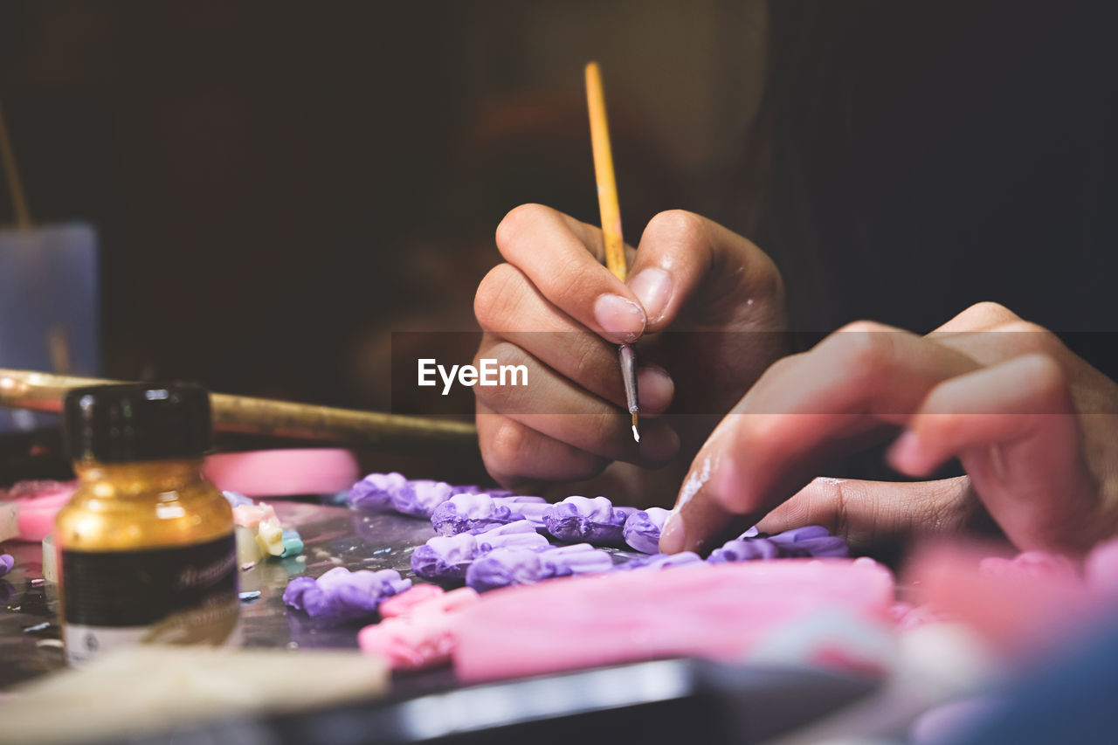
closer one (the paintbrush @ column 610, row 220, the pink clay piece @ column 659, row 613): the pink clay piece
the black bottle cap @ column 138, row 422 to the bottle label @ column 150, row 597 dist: 4 cm
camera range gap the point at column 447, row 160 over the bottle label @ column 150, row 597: 13 cm
